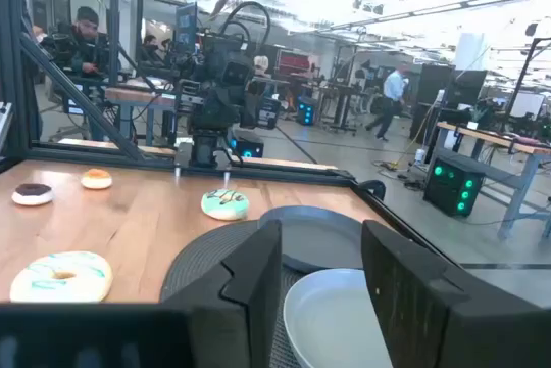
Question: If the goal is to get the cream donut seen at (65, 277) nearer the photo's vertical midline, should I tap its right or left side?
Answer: left

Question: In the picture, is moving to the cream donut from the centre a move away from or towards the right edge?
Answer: away from

